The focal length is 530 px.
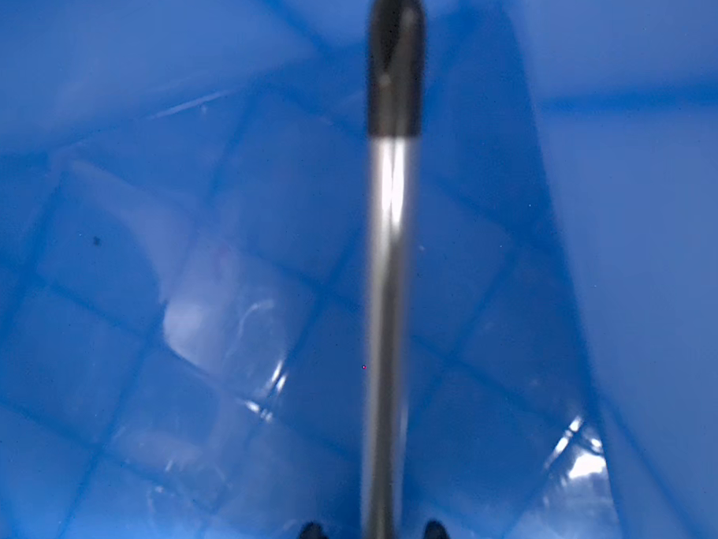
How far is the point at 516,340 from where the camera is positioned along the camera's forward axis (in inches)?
3.62

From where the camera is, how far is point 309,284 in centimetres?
9.3

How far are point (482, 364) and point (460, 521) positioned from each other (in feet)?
0.10

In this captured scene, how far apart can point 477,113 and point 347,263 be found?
3.1 cm

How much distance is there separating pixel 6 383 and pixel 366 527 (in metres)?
0.07

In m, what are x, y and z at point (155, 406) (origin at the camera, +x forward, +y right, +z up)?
(0.102, -0.038, -0.024)

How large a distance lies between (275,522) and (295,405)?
0.02m

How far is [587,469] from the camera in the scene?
97mm

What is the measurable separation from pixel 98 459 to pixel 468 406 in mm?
72

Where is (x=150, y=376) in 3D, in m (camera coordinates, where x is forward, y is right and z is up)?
(0.101, -0.039, -0.018)

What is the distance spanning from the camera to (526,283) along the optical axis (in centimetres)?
8.9

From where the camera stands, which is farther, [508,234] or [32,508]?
[32,508]

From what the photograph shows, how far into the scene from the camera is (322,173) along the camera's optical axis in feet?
0.29

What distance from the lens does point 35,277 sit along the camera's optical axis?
9.7cm

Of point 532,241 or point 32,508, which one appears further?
point 32,508

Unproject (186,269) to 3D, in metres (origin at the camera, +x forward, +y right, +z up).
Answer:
(0.094, -0.030, 0.000)

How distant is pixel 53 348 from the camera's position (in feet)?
0.33

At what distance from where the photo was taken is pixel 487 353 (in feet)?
0.31

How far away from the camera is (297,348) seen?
9.6 centimetres
